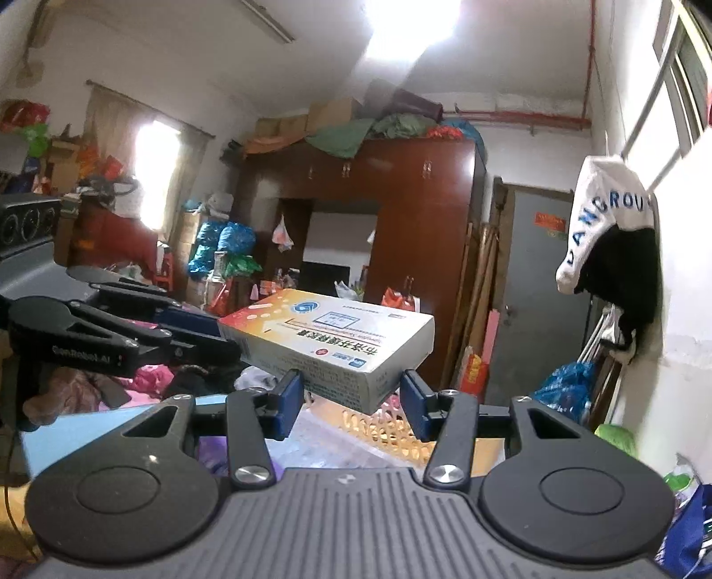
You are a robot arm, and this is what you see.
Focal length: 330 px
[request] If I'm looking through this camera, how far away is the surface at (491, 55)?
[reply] 82.8 inches
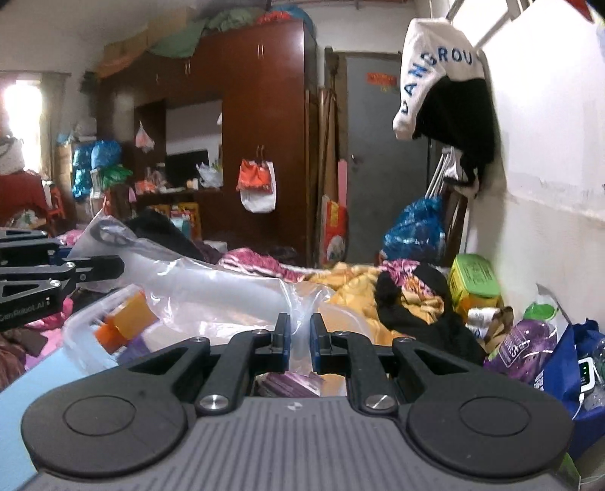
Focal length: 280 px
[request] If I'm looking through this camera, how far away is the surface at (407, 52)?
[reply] 34.9 inches
